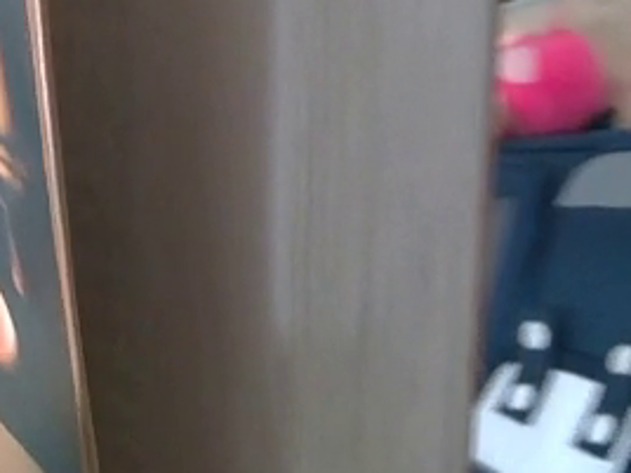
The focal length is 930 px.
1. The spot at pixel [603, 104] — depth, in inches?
It's about 24.9in away.
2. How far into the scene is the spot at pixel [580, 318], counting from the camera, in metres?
Close to 0.466m.
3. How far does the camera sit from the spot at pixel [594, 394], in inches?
The spot at pixel [594, 394] sits about 17.3in away.
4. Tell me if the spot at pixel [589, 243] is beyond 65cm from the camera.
No
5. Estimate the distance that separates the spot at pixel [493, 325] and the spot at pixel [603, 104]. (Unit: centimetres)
Best guess: 20.8cm.
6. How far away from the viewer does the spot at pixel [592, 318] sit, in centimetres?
Depth: 45.9cm.
